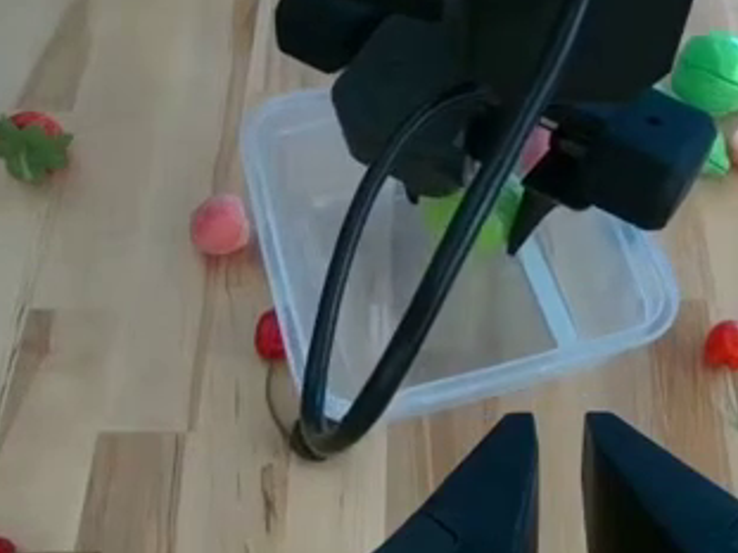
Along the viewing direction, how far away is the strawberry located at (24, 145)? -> 0.436 m
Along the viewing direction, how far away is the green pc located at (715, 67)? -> 0.434 m
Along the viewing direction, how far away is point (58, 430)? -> 0.375 m
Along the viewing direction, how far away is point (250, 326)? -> 0.396 m
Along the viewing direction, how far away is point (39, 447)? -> 0.372 m
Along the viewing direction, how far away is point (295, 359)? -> 0.361 m
